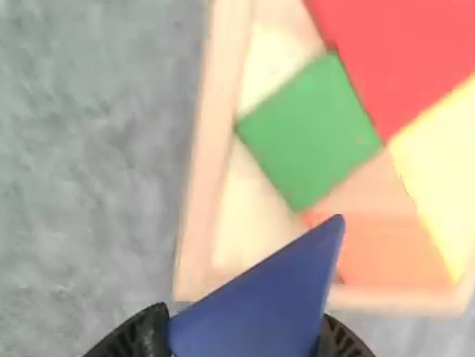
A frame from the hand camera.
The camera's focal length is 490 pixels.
Query: Treating the picture as a map oriented with south at the top, which is further south: the blue triangle or the green square?
Result: the green square
Query: Suppose the planner mirrors the frame horizontally. Which side, left or right, holds the green square?
Result: left
